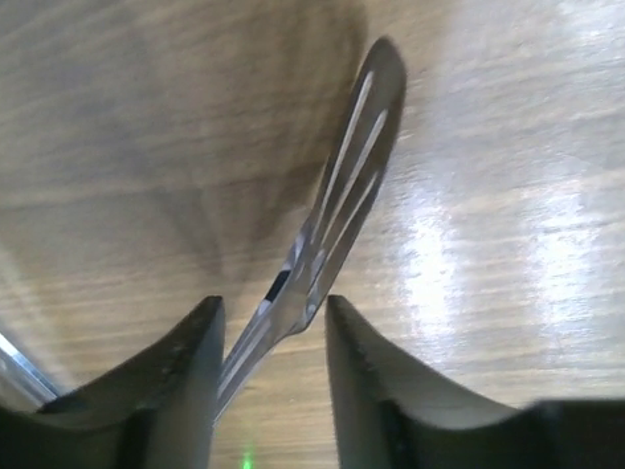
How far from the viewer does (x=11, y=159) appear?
0.13m

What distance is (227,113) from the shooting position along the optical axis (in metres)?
0.12

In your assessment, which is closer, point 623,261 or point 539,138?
point 539,138

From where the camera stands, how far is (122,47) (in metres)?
0.11

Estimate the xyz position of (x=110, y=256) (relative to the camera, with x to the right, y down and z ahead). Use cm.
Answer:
(-6.2, 0.7, 15.4)

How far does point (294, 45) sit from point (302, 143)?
0.079 feet

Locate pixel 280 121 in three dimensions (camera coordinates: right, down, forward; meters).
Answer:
(-0.008, -0.026, 0.118)

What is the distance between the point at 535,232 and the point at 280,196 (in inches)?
2.68

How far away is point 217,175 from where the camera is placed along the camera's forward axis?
13.0cm

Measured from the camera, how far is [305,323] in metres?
0.17

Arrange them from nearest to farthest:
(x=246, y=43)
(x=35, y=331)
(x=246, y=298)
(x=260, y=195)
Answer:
(x=246, y=43), (x=260, y=195), (x=246, y=298), (x=35, y=331)

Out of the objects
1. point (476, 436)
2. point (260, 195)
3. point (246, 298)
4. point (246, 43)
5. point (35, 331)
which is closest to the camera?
point (476, 436)

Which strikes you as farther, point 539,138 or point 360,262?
point 360,262

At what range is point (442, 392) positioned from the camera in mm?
81

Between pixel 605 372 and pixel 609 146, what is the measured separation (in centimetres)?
10.4

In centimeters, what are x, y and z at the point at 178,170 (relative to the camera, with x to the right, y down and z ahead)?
(-3.4, -1.6, 12.9)

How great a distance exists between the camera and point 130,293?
167 millimetres

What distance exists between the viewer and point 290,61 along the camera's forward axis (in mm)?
108

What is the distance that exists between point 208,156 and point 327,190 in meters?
0.03

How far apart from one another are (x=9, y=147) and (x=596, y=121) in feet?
0.45

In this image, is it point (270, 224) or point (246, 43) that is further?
point (270, 224)

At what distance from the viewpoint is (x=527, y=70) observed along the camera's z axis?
0.11 meters

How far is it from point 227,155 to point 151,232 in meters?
0.04
